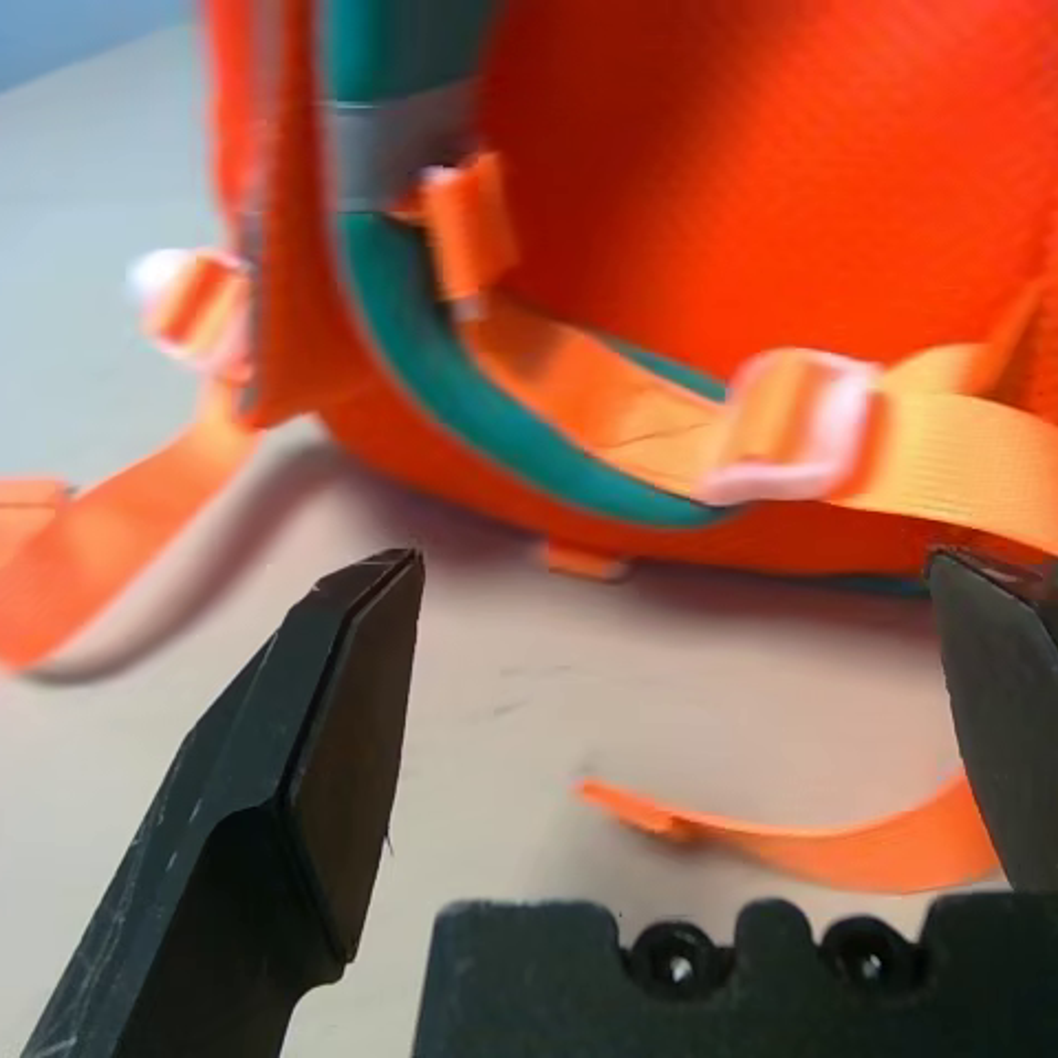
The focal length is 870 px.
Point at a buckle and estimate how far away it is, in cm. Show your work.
Position in the image: (799, 402)
Edges: (772, 499), (809, 351)
Apparent span = √((809 - 772)² + (499 - 351)²) = 153 px
True span ≈ 2.9 cm
Distance from the camera = focal length · true span / apparent span = 870 · 2.9 / 153 = 16.5 cm
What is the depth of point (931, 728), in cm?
18.1
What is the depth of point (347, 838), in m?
0.087
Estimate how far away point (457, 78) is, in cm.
16.3
